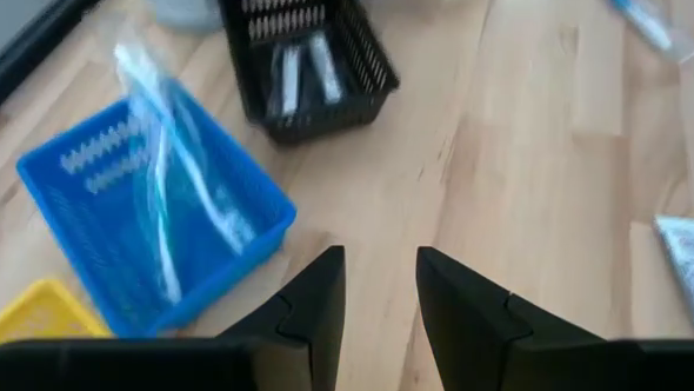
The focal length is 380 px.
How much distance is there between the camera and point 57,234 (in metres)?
0.215

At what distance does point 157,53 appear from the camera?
0.364 meters

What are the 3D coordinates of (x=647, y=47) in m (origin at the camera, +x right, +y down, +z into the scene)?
(0.292, -0.143, 0.367)

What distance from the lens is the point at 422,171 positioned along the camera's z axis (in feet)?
0.993

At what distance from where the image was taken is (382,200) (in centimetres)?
29.0

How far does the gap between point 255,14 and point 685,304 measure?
1.325 ft

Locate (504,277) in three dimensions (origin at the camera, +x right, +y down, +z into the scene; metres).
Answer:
(0.109, 0.057, 0.263)

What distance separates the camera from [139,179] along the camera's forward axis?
0.976 ft

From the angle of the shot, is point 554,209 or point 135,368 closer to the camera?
point 135,368

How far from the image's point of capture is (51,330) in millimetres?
212

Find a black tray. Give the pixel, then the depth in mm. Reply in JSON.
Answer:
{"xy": [309, 55], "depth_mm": 350}

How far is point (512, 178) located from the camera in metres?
0.300

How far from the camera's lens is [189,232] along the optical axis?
27.2 centimetres

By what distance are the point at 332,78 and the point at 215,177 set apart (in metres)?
0.140

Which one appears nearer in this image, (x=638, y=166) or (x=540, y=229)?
(x=540, y=229)

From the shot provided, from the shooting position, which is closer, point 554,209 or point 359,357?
point 359,357

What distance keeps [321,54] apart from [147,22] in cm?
18.9

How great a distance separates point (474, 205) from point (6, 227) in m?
0.350
